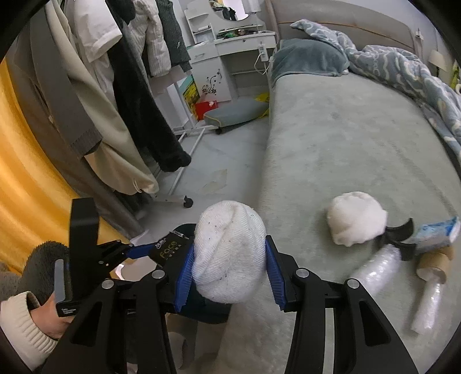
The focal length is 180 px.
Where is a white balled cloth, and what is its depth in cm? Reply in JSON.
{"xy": [229, 253], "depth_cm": 9.2}
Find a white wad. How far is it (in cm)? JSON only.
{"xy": [356, 221], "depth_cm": 13.7}
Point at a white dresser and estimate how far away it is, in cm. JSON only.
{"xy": [230, 52], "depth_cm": 107.2}
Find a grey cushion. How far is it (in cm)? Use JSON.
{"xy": [236, 112], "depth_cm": 117.3}
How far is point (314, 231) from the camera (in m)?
0.19
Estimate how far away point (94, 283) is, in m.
0.11
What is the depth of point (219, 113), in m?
1.19
